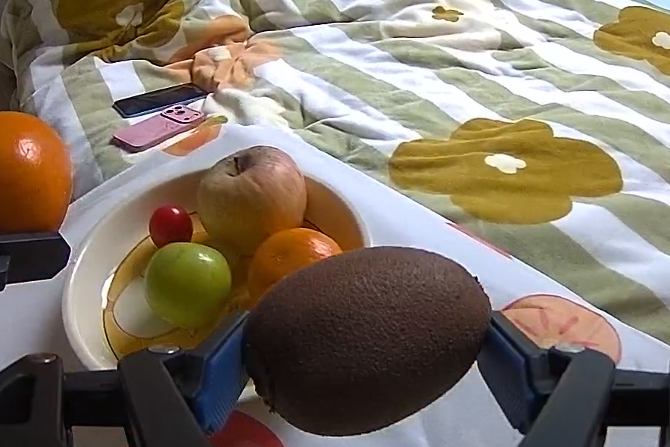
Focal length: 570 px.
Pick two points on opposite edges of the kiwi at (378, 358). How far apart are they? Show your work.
Actual size ≈ 4.1 cm
Edge pixels: (328, 257), (407, 415)
Size in pixels = √((407 - 328)² + (415 - 257)²) = 177 px
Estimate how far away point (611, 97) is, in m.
0.85
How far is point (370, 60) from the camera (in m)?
0.99
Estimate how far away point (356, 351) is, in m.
0.12
